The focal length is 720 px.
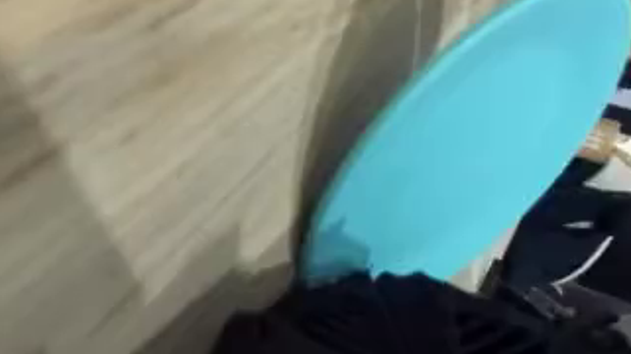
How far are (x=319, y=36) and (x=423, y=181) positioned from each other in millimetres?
61

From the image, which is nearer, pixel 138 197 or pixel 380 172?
pixel 138 197

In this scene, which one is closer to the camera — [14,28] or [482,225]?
[14,28]

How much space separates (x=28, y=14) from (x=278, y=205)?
98mm

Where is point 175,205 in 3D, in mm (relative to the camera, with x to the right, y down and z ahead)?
(-23, 5, 114)

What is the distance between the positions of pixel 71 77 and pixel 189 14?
2.6cm

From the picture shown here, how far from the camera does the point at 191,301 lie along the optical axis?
131mm

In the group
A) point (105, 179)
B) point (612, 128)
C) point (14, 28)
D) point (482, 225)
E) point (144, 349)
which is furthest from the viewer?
point (612, 128)

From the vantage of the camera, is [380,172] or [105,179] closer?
[105,179]

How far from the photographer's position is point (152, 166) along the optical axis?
0.10 meters

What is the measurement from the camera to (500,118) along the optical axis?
0.663 ft

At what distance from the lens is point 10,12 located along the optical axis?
6.9cm

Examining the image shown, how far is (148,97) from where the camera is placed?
0.318 ft

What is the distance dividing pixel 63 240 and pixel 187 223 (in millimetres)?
34

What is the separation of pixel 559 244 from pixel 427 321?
1.85m

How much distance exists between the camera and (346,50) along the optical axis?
0.555 ft

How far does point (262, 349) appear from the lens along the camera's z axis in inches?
5.95

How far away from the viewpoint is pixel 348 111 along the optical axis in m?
0.17

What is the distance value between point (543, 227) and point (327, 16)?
1861mm

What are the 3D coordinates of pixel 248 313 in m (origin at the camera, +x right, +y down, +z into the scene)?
(-0.014, 0.029, 0.150)

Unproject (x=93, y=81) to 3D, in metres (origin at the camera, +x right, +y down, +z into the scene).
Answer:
(-0.027, -0.012, 0.085)

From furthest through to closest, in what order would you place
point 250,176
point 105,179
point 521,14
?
point 521,14
point 250,176
point 105,179

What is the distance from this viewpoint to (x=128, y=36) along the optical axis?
0.09 m
